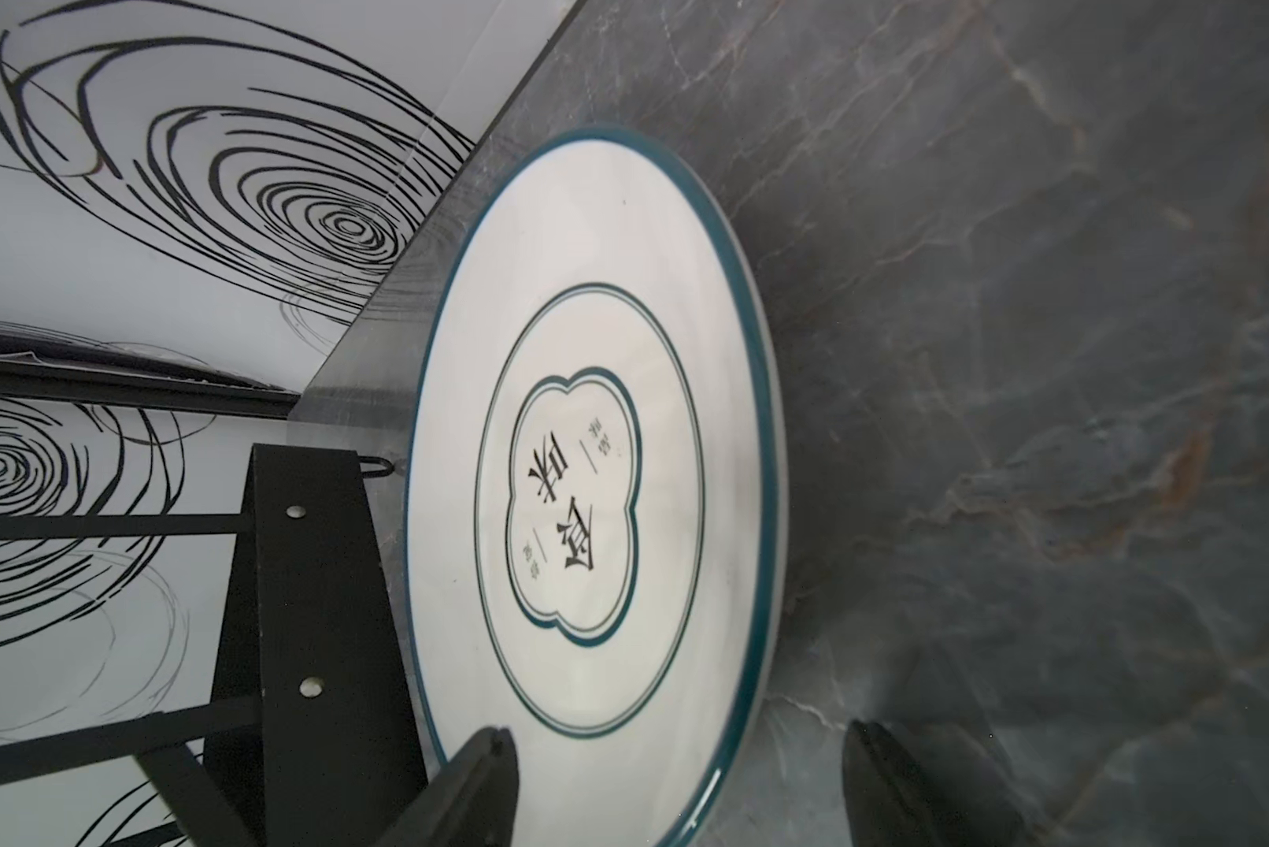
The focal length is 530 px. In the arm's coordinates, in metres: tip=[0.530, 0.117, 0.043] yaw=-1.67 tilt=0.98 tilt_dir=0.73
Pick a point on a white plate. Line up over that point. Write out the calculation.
White plate: pixel (596, 495)
Going straight down, the gripper lands at: (710, 741)
Gap right in the picture: about -0.062 m
Gap up in the picture: about 0.045 m
Picture right, in the arm's axes = (cos(yaw), sin(yaw)) = (cos(-1.67), sin(-1.67)) = (-0.099, -0.995)
Picture up, in the arm's axes = (-sin(yaw), cos(yaw)) = (0.995, -0.099)
Move = gap right * picture right + gap up * picture up = -0.062 * (-0.099, -0.995) + 0.045 * (0.995, -0.099) = (0.051, 0.057) m
Target = tip + move = (0.530, 0.117) + (0.051, 0.057) = (0.581, 0.174) m
Distance to move = sqrt(0.051^2 + 0.057^2) = 0.076 m
Lined up before the move (within 0.02 m)? 0.076 >= 0.02, so no
